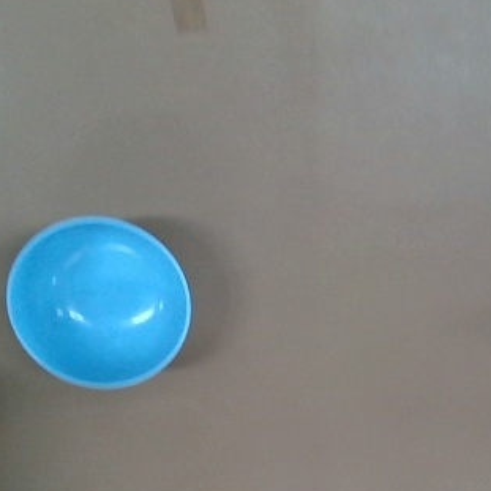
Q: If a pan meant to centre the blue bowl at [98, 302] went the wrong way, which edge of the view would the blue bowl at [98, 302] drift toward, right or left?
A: left
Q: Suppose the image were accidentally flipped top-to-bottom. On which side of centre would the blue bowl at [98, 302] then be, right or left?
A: left
